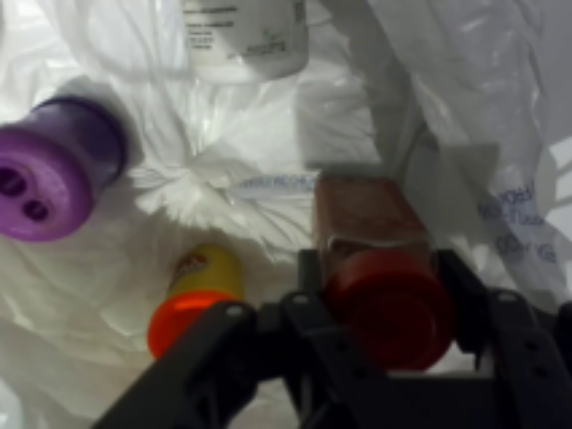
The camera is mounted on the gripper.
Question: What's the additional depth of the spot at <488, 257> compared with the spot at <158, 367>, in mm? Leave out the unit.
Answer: 77

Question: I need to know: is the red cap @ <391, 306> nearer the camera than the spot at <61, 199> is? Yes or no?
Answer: Yes.

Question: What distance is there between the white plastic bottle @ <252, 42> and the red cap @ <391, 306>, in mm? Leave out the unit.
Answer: 100

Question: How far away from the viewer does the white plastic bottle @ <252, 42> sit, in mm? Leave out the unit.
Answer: 152

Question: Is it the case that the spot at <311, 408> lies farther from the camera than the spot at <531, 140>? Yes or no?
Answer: No.

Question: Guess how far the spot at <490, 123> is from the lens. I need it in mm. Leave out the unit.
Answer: 156

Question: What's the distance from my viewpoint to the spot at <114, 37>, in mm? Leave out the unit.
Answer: 184

